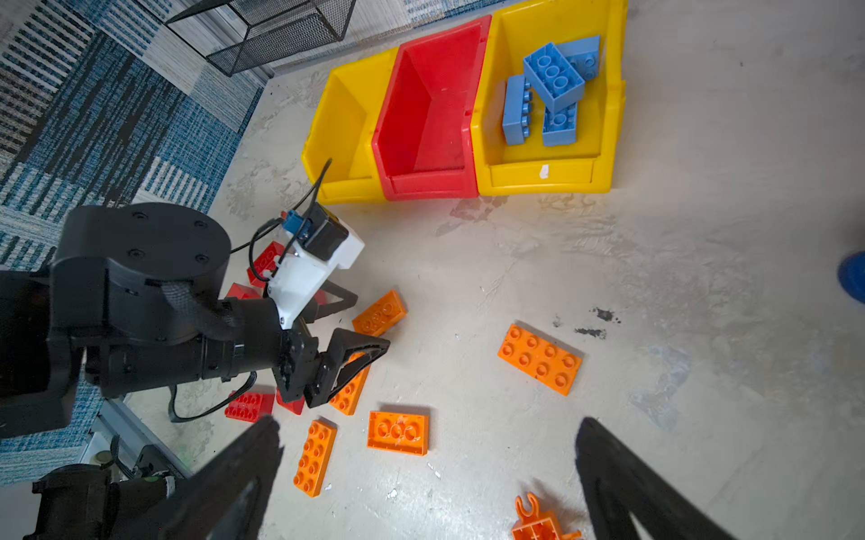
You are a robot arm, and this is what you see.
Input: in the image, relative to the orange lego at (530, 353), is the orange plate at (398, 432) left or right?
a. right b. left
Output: b. left
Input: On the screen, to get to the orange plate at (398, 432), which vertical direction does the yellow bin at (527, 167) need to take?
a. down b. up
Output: a. down
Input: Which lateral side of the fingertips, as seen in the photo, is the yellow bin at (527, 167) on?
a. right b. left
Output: a. right
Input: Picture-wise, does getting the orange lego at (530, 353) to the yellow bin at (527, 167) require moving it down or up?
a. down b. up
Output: b. up
